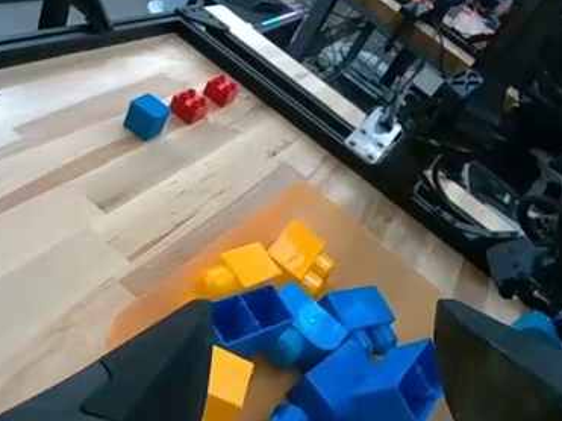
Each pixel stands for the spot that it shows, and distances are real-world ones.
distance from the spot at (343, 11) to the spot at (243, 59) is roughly 117.6cm
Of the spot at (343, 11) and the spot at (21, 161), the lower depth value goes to the spot at (21, 161).
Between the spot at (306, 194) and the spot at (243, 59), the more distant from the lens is the spot at (243, 59).
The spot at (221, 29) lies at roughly 73.1cm from the camera.
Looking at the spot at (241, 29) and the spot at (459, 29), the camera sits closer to the spot at (241, 29).
